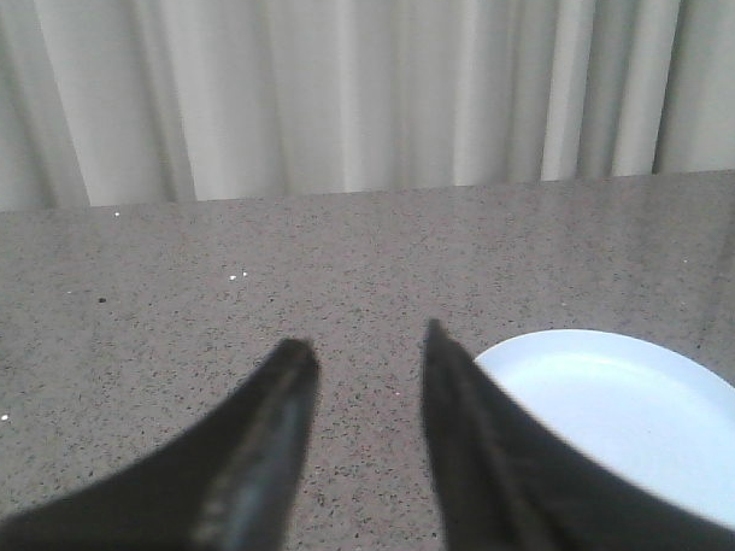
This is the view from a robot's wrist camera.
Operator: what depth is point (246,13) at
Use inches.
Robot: 24.5 inches
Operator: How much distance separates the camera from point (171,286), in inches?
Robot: 21.7 inches
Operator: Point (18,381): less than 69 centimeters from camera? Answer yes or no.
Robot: yes
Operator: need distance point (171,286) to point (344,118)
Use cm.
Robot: 27.0 centimeters
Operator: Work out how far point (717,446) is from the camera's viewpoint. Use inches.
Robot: 14.1 inches
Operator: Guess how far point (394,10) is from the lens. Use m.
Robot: 0.624 meters
